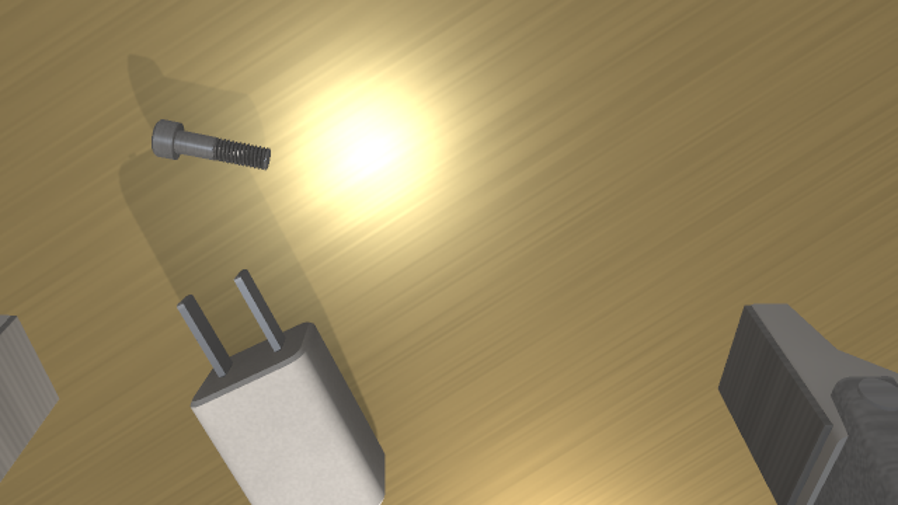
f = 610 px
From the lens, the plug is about 121 millimetres away.
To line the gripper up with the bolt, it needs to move 40 millimetres to the left.
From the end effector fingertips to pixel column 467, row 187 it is 57 millimetres.
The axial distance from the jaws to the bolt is 47 millimetres.
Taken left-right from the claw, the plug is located 23 millimetres to the left.
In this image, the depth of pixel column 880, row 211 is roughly 150 millimetres.
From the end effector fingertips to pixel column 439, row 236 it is 52 millimetres.
